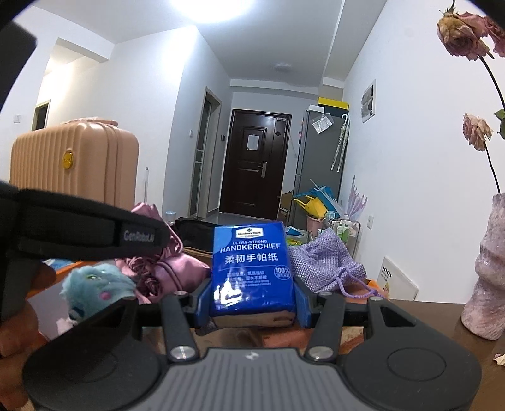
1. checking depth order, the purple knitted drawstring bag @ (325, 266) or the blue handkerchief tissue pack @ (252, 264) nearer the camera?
I'd say the blue handkerchief tissue pack.
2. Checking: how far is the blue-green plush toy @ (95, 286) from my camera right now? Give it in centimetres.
14.1 cm from the camera.
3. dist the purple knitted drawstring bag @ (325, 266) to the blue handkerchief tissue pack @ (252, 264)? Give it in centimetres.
~6.3 cm
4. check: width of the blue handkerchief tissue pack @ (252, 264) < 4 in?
yes
